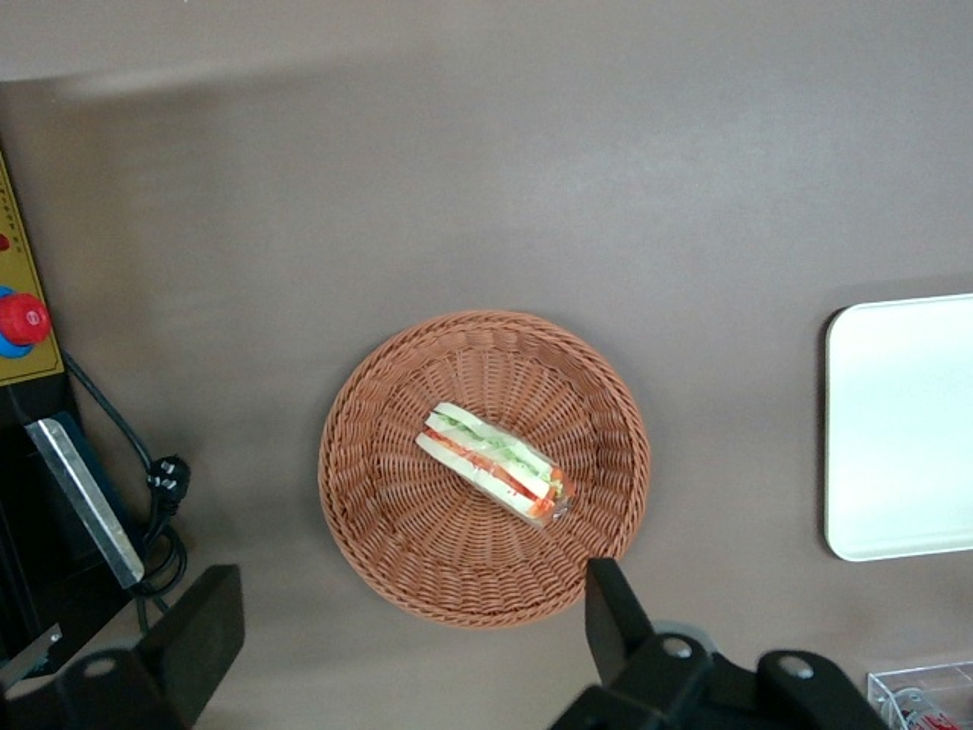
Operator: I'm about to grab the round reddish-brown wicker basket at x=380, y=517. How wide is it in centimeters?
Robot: 29.6 centimeters
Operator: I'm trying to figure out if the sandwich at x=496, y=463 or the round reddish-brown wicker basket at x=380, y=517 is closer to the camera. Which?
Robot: The sandwich
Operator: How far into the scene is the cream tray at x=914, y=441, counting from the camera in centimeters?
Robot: 59.3 centimeters
